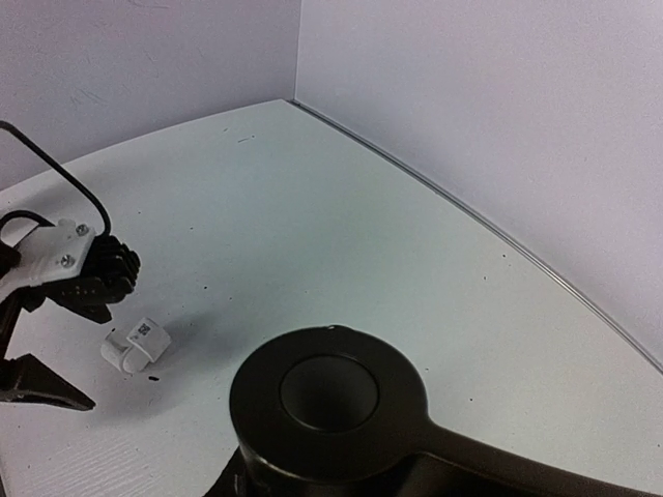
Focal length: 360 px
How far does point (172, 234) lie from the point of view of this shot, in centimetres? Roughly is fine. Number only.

45

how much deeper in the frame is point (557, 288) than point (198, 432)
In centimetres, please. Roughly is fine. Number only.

17

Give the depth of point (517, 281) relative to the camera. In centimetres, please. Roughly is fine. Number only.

45

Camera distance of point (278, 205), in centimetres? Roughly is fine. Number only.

51

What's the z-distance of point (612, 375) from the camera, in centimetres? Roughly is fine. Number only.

34

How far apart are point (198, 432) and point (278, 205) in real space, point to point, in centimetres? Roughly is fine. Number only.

33

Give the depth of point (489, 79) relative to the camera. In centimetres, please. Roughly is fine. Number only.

46

